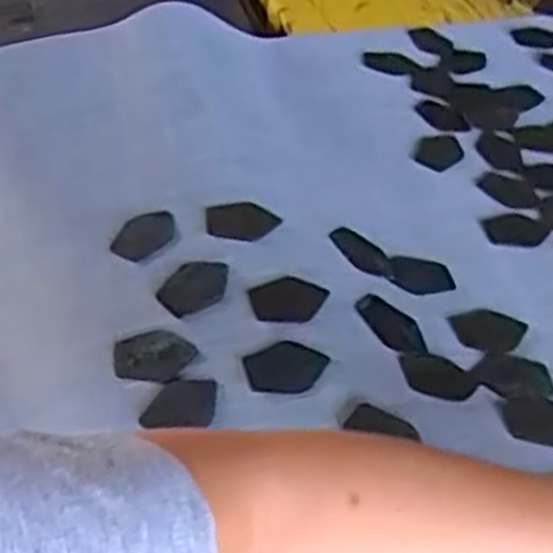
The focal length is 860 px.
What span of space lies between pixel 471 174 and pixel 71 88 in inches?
14.25

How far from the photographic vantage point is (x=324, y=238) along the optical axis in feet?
2.174

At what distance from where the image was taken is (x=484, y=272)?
69.3 cm

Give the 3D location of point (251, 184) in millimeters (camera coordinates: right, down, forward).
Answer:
(-20, -71, 677)

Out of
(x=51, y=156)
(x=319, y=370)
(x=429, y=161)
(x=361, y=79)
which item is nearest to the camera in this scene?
(x=319, y=370)

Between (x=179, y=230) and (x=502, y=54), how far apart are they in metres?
0.479

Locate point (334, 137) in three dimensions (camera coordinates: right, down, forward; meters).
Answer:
(0.049, -0.120, 0.770)

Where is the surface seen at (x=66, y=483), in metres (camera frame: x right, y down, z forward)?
(-0.060, 0.059, 0.239)

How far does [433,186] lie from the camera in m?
0.759

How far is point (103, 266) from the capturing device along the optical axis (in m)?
0.618

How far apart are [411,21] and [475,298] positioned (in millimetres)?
438

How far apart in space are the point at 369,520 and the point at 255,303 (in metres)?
0.277

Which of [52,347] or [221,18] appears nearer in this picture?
[52,347]

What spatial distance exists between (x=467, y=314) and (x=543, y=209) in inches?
6.13

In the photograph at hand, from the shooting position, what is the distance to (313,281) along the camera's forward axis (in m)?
0.620

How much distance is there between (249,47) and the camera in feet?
2.809

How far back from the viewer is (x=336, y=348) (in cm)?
58.2

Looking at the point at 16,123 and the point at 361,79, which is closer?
the point at 16,123

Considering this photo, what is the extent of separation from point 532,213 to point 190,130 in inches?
11.61

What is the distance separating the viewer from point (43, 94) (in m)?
0.769

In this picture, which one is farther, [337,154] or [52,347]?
[337,154]

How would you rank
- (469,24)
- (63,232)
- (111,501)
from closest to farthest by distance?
(111,501) → (63,232) → (469,24)

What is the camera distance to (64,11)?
87.4 centimetres
